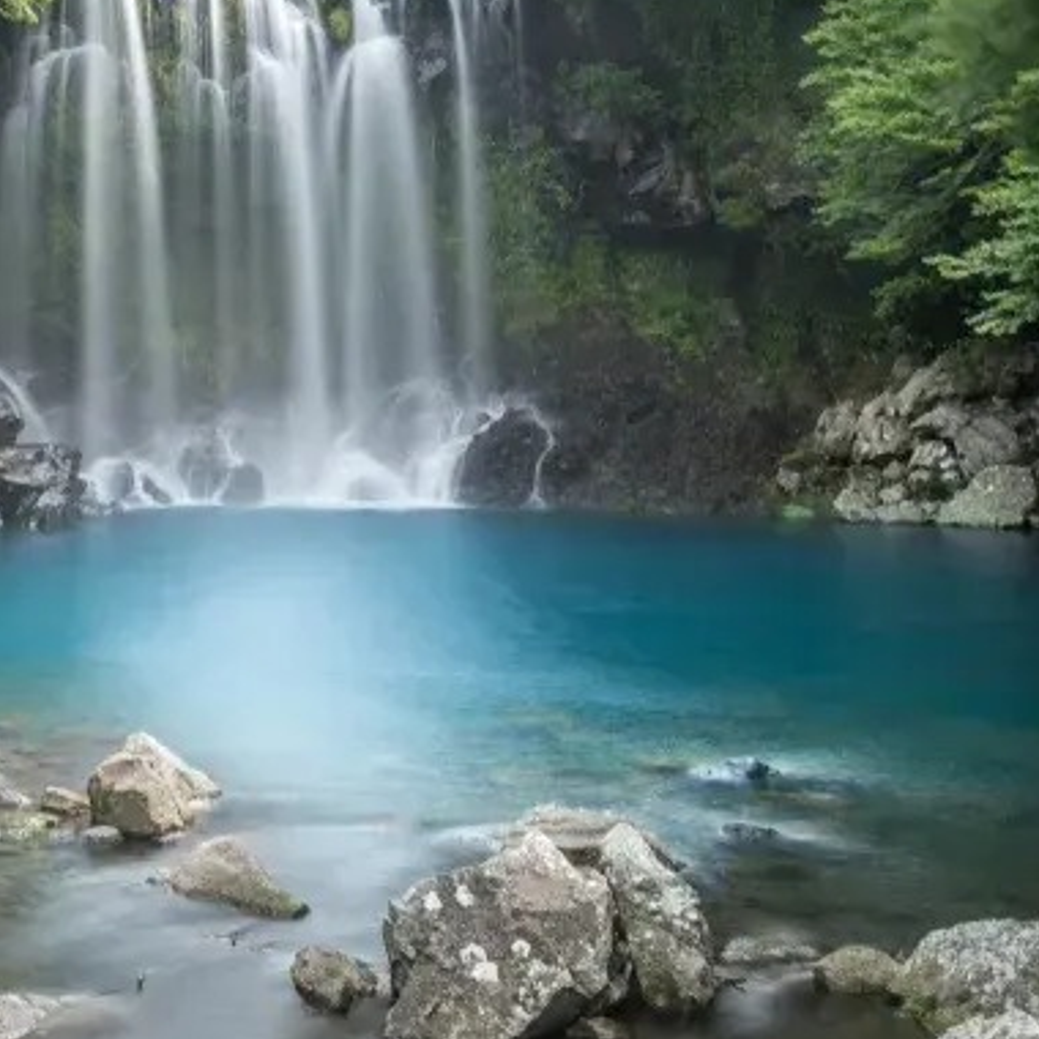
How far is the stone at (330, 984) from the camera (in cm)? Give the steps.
Edge pixels: (289, 980), (382, 980)
Actual size ≈ 35.3 cm
Apparent size = 382 − 289 = 93 px
Focal length ≈ 1590 px
Distance = focal length × actual size ÷ apparent size = 1590 × 35.3 ÷ 93 = 603.5 cm
